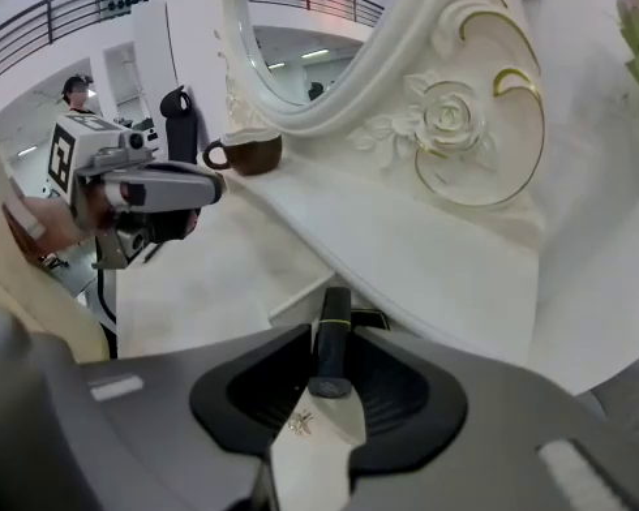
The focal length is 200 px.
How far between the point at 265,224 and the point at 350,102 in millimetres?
251

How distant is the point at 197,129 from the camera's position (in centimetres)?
83.0

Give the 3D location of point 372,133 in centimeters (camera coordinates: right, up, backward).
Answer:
(6.2, 14.5, -20.2)

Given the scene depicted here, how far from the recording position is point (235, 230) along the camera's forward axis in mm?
359

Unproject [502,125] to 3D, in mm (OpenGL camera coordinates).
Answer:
(145, 99, -98)

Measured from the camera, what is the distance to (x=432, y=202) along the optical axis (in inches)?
7.57

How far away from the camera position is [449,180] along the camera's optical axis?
0.531 ft

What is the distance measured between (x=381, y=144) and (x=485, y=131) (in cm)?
11.7

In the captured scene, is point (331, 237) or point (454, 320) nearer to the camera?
point (454, 320)

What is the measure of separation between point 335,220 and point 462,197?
5.14 inches

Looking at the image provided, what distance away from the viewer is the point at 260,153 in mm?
274

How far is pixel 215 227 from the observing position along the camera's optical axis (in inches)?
14.67

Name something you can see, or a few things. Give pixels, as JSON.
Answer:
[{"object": "yellow-green band", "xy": [334, 321]}]

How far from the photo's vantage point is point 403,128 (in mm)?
168

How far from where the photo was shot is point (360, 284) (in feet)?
0.47

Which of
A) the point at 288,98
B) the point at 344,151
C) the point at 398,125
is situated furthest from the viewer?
the point at 288,98

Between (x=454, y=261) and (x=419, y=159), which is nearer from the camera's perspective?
(x=454, y=261)

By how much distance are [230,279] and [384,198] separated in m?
0.24
